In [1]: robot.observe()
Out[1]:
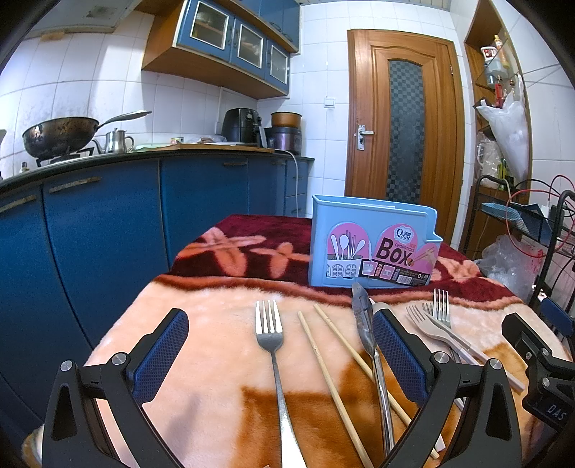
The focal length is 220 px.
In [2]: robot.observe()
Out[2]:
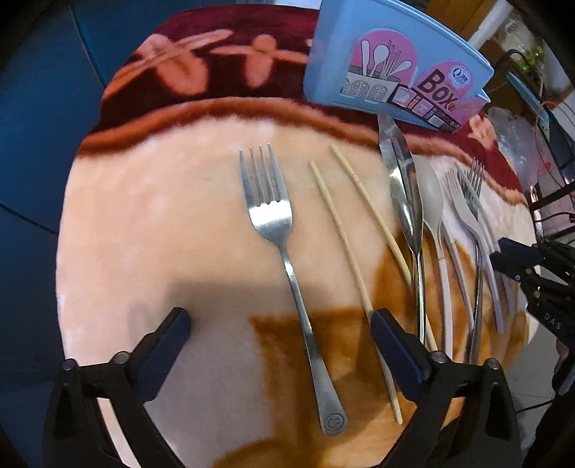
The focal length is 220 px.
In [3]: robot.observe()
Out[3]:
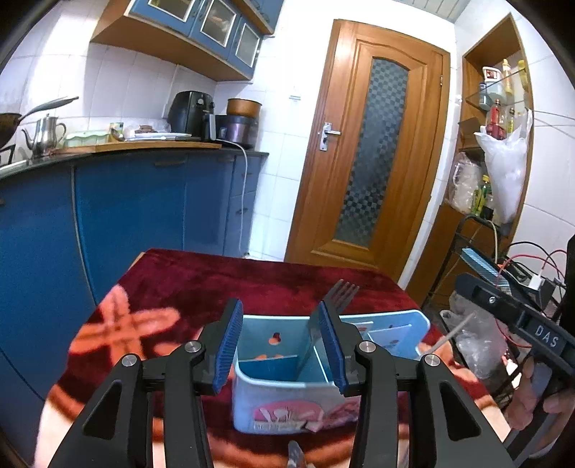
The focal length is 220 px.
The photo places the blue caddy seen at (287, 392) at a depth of 0.114 m.
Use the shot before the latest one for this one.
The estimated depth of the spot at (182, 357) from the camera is 0.100 m.
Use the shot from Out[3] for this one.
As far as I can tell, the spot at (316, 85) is 1.158 m from the camera.
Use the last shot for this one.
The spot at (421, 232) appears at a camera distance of 1.273 m.
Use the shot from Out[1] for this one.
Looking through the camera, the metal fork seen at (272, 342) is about 0.178 m away.
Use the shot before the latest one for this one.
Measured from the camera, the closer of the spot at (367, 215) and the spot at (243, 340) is the spot at (243, 340).
